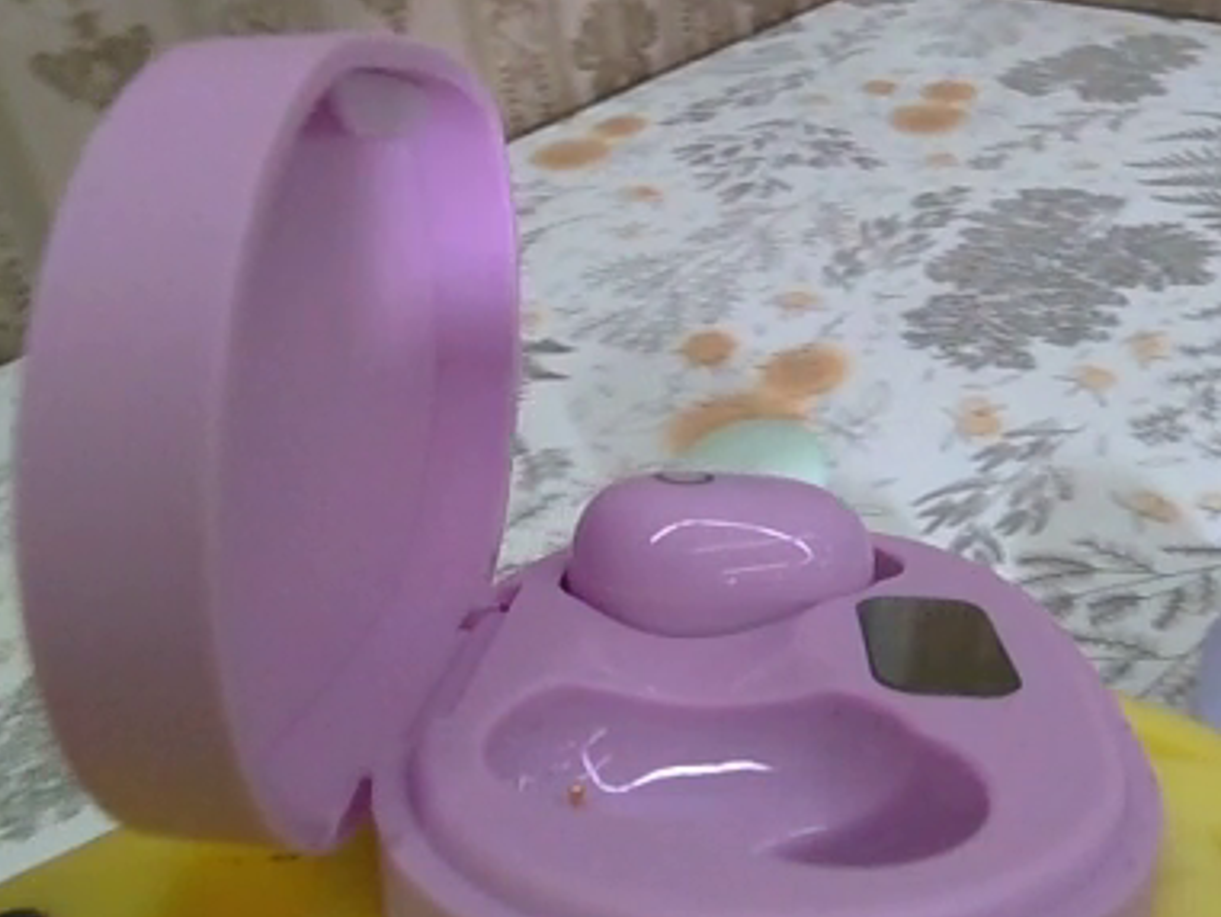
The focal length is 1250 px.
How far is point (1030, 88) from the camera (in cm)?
66.7
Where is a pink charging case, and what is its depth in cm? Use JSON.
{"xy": [751, 787], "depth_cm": 6.4}
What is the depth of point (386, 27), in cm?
60.0
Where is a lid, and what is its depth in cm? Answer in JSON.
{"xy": [274, 367], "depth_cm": 7.2}
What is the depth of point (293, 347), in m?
0.074
